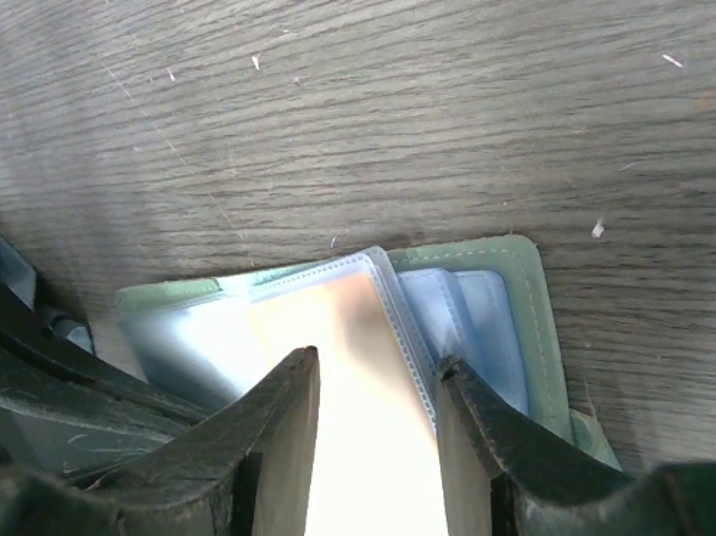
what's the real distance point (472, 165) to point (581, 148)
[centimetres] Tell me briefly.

Just about 2.4 cm.

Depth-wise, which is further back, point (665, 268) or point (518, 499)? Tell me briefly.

Farther: point (665, 268)

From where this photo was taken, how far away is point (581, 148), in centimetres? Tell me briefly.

Depth: 11.8 cm.

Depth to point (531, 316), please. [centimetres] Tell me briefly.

It's roughly 13.3 cm from the lens.

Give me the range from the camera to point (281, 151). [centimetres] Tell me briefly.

About 16.6 cm.

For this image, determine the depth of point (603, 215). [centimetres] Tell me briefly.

Roughly 11.9 cm from the viewpoint.

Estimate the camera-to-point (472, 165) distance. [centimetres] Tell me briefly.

It's roughly 13.3 cm from the lens.

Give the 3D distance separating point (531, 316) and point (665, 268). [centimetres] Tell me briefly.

That's roughly 2.9 cm.

